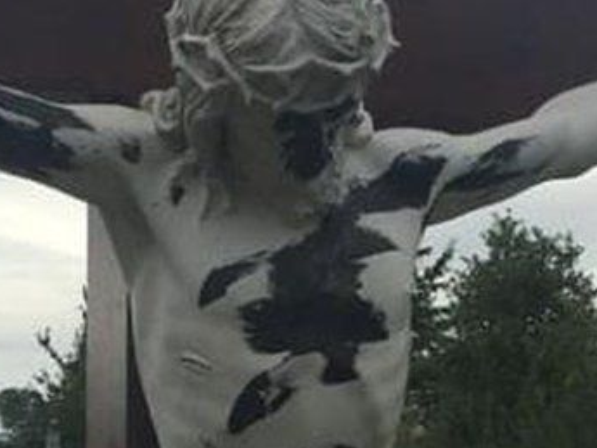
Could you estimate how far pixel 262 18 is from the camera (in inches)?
101

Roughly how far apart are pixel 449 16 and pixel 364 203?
0.74 m

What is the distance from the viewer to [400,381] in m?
2.87

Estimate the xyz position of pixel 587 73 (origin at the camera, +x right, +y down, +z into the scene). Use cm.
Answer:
(55, -28, 358)

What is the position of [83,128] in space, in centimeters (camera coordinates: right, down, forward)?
(-32, -14, 281)

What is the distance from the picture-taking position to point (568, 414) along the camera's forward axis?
1889 centimetres

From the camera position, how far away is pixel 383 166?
294cm

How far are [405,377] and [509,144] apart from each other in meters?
0.49

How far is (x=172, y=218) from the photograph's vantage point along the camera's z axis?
9.21ft

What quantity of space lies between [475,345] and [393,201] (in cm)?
2087

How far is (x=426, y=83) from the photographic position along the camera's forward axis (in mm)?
3469

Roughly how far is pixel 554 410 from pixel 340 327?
16.9 meters

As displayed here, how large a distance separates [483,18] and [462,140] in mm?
503

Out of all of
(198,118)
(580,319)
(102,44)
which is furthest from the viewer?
(580,319)

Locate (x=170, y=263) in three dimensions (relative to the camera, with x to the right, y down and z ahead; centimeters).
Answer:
(-19, 6, 280)

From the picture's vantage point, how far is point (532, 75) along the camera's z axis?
355cm

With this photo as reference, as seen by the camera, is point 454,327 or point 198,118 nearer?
point 198,118

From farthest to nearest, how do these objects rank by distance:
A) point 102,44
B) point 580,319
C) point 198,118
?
point 580,319, point 102,44, point 198,118

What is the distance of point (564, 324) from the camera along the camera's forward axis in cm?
2286

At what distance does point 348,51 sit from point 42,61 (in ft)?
2.52

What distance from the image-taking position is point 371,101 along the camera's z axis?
3.42 metres

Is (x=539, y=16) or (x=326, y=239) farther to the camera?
(x=539, y=16)
